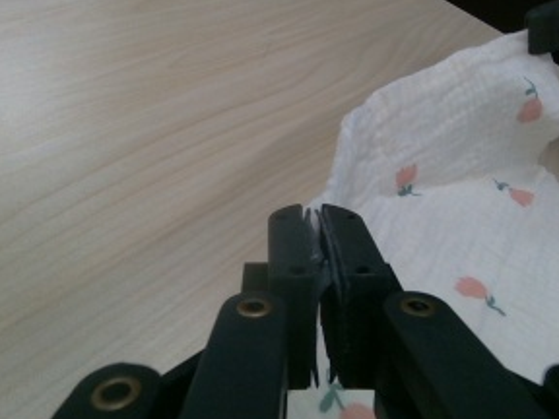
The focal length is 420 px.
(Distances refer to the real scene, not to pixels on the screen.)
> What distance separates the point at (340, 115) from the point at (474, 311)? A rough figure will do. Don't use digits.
Fifteen centimetres.
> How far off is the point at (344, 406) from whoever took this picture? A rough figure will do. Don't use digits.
Sixteen centimetres.
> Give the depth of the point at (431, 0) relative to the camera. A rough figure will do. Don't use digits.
Forty-nine centimetres.
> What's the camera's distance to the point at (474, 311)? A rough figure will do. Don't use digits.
Twenty centimetres.
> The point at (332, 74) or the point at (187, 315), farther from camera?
The point at (332, 74).
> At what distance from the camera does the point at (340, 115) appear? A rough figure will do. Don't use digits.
Twenty-eight centimetres.
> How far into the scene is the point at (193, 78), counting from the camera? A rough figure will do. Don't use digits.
Twenty-seven centimetres.
